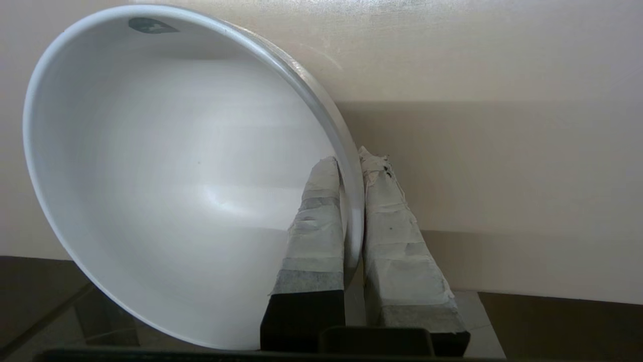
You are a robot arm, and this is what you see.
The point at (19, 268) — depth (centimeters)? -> It's 101.4 centimeters away.
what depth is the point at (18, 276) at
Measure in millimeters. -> Approximately 1011 millimeters.
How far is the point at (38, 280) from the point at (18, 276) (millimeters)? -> Around 70 millimeters, point to point.
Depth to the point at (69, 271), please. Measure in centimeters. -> It's 117.7 centimeters away.
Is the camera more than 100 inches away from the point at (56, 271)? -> No.
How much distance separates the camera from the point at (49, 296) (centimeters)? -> Close to 111.1 centimeters.
